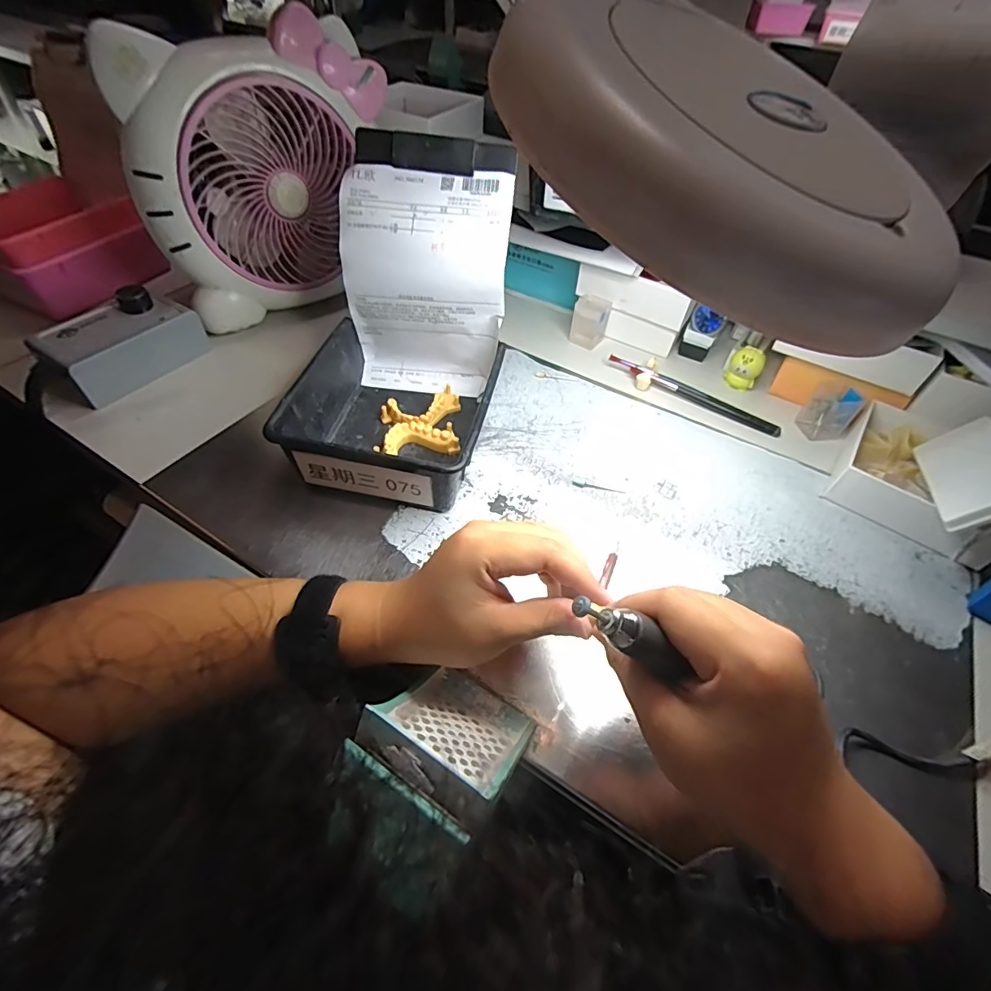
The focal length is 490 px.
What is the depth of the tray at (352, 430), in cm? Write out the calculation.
Edges: (267, 418), (470, 462)
True size ≈ 18.7 cm
Size in the image = √((470 - 267)² + (462 - 418)²) = 208 px
Distance = focal length × true size / size in the image = 490 × 18.7 / 208 = 44.1 cm
